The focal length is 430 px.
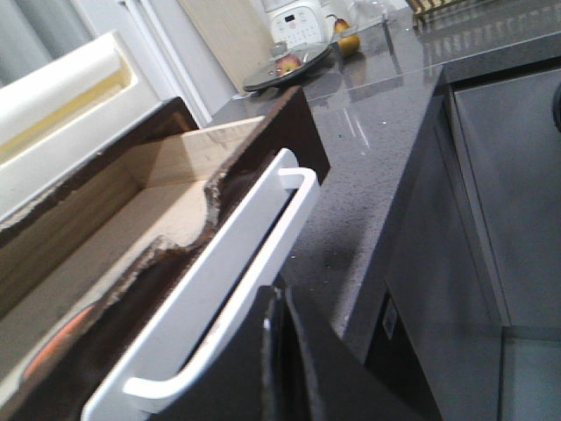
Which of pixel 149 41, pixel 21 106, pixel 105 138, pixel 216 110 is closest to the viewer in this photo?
pixel 21 106

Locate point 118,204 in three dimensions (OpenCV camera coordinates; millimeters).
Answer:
(-170, 12, 454)

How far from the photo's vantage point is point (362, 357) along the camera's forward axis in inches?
15.10

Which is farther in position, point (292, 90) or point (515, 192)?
point (515, 192)

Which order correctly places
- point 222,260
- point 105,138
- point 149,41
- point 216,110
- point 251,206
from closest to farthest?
point 222,260 → point 251,206 → point 105,138 → point 149,41 → point 216,110

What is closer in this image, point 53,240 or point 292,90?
point 292,90

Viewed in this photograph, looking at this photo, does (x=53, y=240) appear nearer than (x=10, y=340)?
No

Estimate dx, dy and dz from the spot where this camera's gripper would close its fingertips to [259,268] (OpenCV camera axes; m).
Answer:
(-0.010, 0.004, 0.095)

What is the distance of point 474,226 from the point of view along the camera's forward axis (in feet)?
3.187

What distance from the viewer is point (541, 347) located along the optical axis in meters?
1.109

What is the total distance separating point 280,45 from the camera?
3.911 feet

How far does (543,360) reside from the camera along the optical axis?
1081mm

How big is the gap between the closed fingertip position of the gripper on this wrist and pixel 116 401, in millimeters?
96

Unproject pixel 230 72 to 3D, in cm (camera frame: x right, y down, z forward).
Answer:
(-13.8, -33.4, 119.8)

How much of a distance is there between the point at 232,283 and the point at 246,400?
175 millimetres

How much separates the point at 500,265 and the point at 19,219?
39.75 inches

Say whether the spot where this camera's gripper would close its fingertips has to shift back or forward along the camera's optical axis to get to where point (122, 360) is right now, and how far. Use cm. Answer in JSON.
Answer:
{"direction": "forward", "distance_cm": 6.0}

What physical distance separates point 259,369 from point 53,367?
4.72 inches

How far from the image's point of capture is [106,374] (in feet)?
0.577

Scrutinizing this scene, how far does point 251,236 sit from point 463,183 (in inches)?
30.80

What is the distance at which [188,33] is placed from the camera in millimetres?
1141

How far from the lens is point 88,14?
0.960 metres

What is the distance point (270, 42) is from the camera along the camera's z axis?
50.90 inches

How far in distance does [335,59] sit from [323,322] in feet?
3.620

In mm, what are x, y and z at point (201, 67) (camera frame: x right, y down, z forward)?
(-216, -340, 1172)

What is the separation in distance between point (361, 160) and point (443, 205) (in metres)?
0.281

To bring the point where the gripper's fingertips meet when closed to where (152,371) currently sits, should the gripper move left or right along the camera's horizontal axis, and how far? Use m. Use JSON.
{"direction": "left", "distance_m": 0.054}
